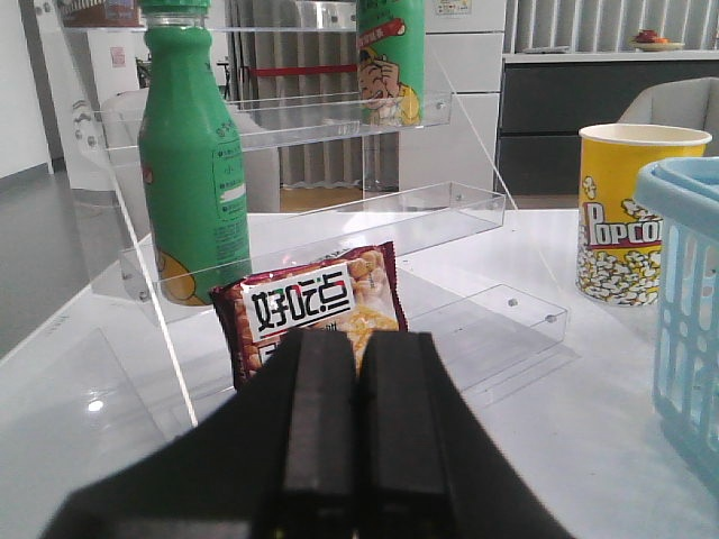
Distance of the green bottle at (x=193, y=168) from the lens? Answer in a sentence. The green bottle at (x=193, y=168) appears at a camera distance of 0.351 m.
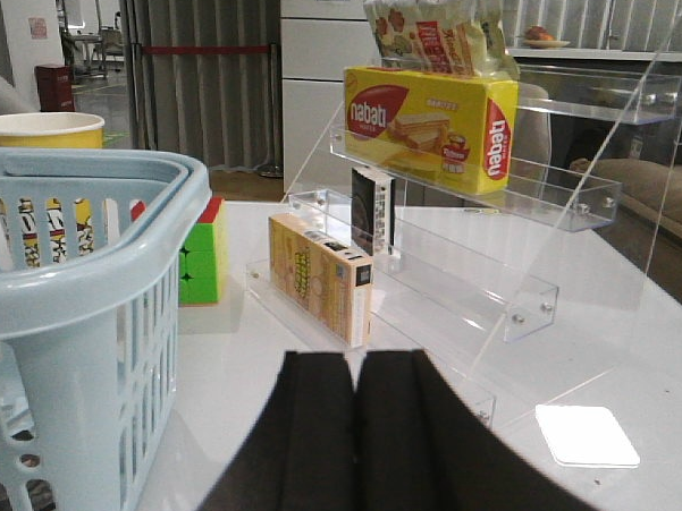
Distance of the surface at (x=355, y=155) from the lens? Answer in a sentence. The surface at (x=355, y=155) appears at a camera distance of 0.585 m.
